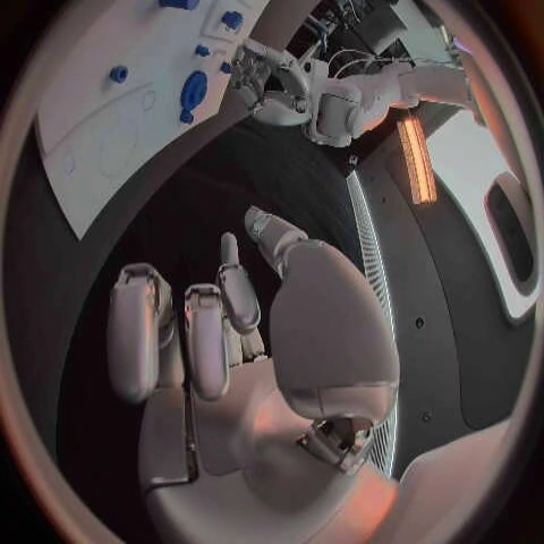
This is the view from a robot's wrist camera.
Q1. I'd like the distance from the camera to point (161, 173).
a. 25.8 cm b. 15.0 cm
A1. a

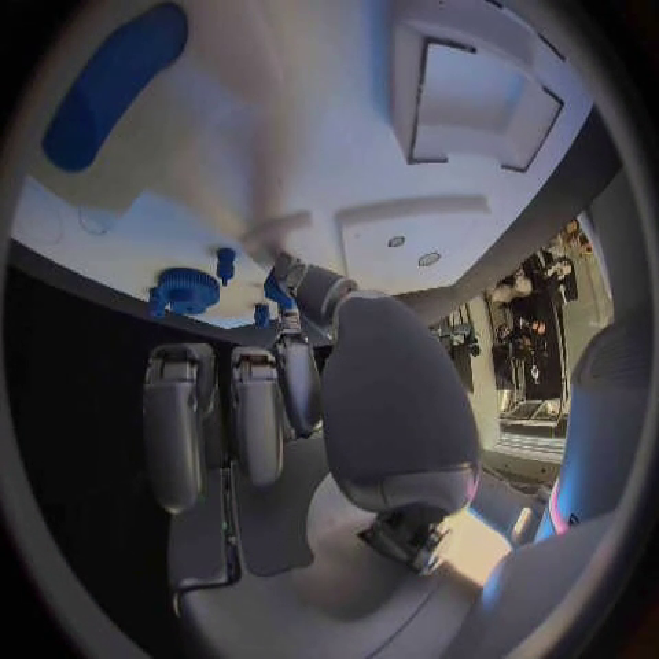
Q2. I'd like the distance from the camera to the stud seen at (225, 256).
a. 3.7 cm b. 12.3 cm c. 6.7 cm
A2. b

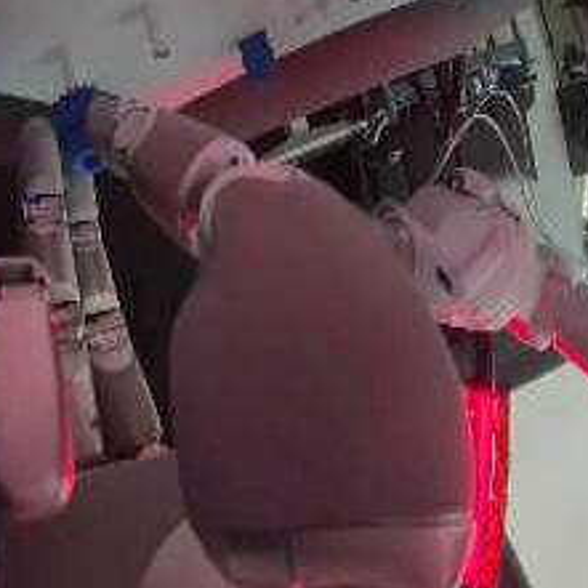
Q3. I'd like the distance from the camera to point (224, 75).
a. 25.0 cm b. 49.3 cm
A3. a

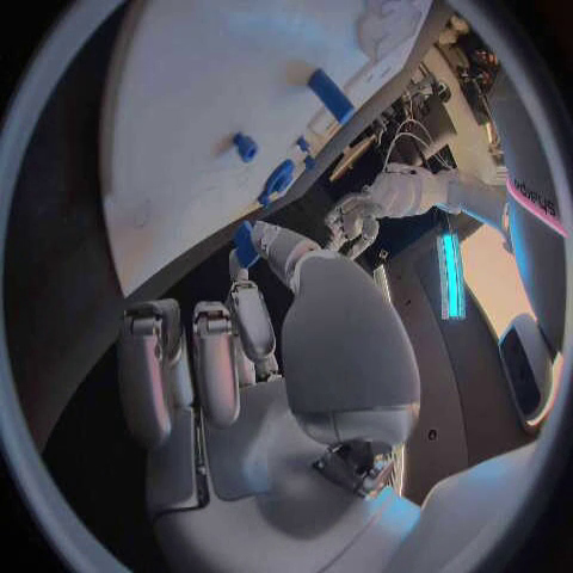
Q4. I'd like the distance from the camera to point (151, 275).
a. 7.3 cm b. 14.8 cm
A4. b

